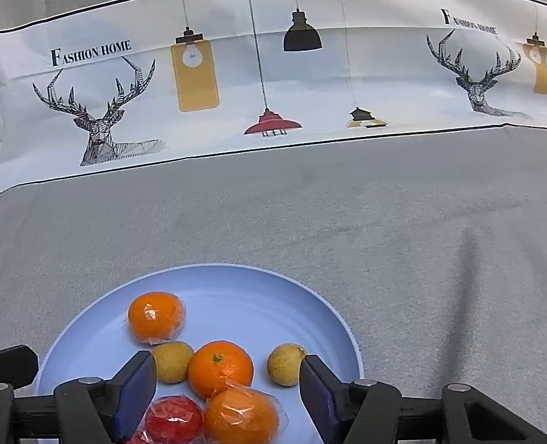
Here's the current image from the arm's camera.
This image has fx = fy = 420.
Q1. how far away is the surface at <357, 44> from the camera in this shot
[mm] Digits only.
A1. 608

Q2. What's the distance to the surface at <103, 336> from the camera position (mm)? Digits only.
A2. 275

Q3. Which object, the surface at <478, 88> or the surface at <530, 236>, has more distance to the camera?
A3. surface at <478, 88>

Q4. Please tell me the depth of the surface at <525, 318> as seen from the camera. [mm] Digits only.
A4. 279

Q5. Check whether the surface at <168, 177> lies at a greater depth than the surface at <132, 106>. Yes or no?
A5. no

